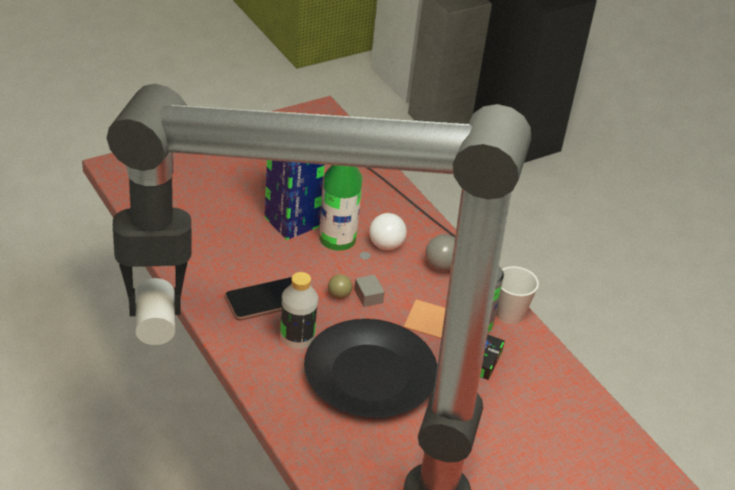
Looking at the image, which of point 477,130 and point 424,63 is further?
point 424,63

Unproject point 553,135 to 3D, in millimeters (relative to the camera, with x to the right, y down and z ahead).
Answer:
(568, -335, 3745)

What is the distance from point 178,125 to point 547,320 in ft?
6.348

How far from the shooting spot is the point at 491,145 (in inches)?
52.87

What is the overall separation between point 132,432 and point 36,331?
41.5 cm

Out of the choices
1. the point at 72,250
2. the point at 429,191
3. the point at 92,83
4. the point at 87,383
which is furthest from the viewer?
the point at 92,83

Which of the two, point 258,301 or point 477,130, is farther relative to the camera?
point 258,301

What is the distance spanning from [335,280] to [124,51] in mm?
2188

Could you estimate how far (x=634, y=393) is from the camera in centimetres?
307.2

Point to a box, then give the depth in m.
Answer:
[293,197], 2.164 m

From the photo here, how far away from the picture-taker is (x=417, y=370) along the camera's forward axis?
1.995 metres

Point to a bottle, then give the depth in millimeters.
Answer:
[298, 312], 1968 millimeters

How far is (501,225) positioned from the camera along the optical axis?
144.2 centimetres

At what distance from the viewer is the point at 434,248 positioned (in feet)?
7.078

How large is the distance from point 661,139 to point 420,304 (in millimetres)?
2030

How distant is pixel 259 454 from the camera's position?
2825mm

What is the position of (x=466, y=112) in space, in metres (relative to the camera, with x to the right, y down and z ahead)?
(0.309, -0.414, 3.833)

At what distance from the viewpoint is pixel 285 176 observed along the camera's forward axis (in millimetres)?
2140

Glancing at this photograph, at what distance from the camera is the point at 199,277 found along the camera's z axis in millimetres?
2131
